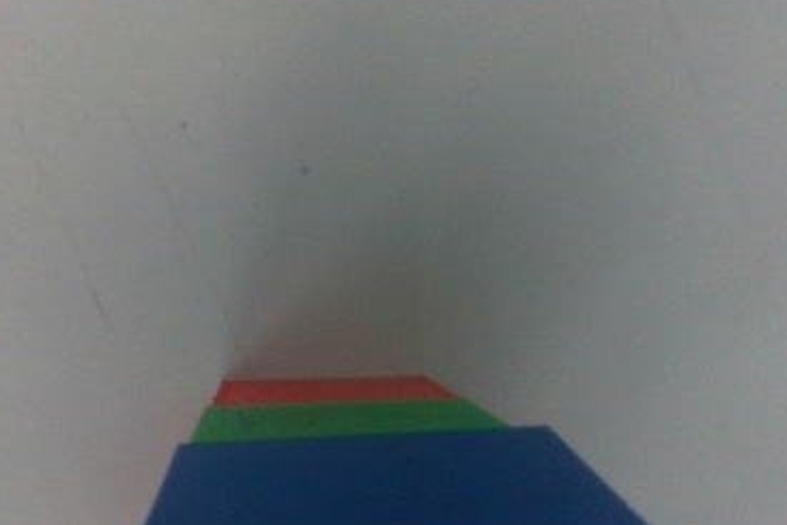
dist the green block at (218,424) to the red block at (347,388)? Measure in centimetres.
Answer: 4.5 cm
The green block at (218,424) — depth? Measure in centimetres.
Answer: 17.9 cm
